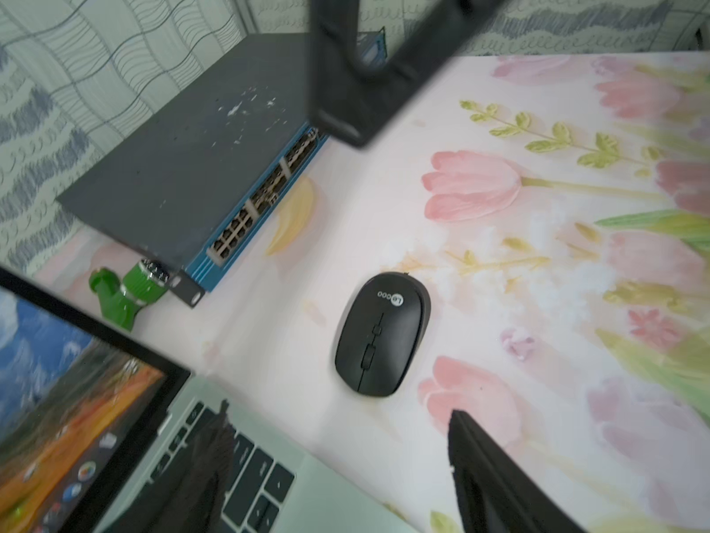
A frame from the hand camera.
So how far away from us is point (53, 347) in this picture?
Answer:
around 18.4 cm
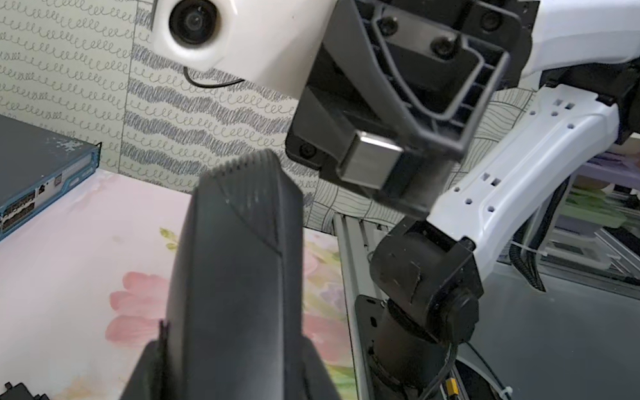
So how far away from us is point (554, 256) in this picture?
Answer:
around 89.2 cm
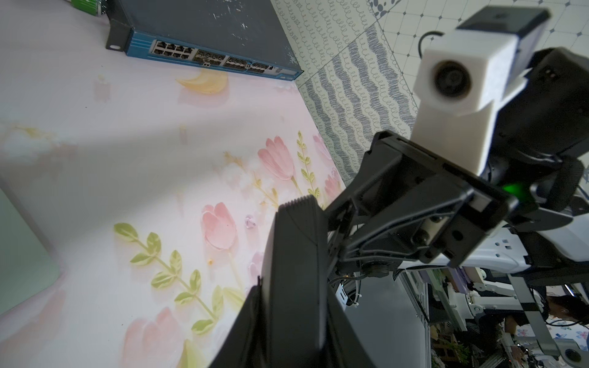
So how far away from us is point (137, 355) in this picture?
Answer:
around 20.1 cm
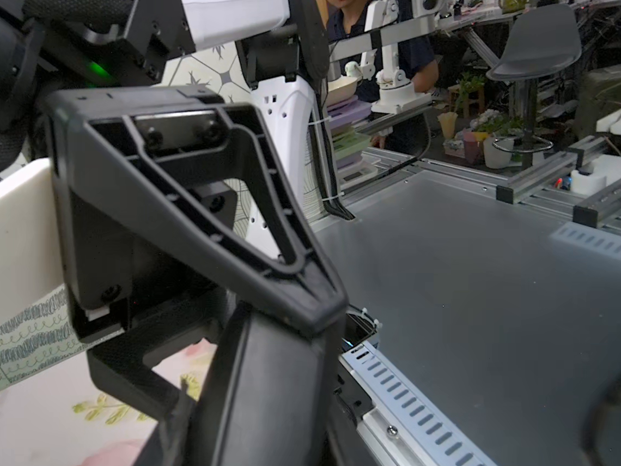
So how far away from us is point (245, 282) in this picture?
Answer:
around 8.6 cm
